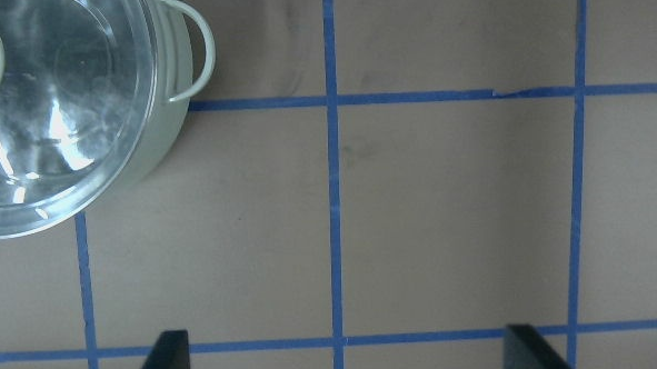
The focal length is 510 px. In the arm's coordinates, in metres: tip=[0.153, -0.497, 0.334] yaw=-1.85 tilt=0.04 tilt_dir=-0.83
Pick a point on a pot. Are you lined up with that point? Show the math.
Pot: at (70, 87)
Spot straight below the gripper: (311, 188)
Error right in the picture ≈ -0.203 m
Error up in the picture ≈ 0.097 m
Picture right, in the arm's axes = (cos(yaw), sin(yaw)) = (cos(-1.85), sin(-1.85)) = (-0.276, -0.961)
Picture up, in the arm's axes = (-sin(yaw), cos(yaw)) = (0.961, -0.276)
Move = error right × picture right + error up × picture up = -0.203 × (-0.276, -0.961) + 0.097 × (0.961, -0.276) = (0.149, 0.168) m
Target = tip + move = (0.153, -0.497) + (0.149, 0.168) = (0.302, -0.329) m
Length of the move = √(0.149² + 0.168²) = 0.225 m
Lined up (within 0.02 m)? 0.225 ≥ 0.02, so no
